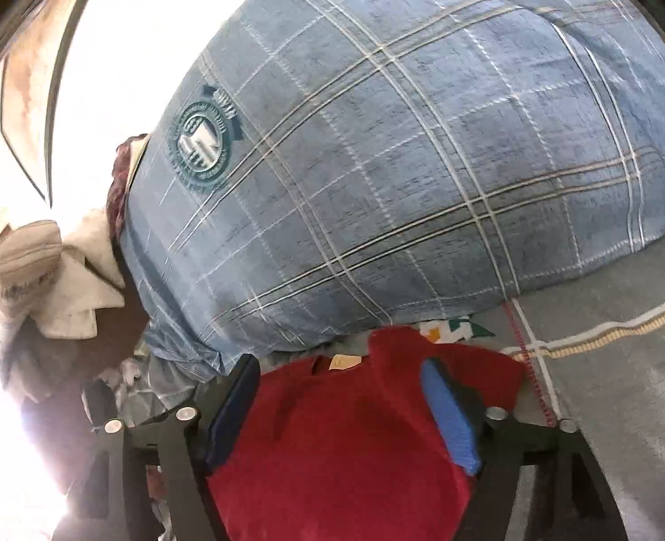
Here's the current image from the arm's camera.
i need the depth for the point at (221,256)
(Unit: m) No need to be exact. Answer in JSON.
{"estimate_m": 0.39}

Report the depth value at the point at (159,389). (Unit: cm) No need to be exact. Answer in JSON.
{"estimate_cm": 54}

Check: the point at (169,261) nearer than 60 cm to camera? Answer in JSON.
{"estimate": true}

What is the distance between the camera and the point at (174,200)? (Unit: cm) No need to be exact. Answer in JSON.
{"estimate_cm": 38}

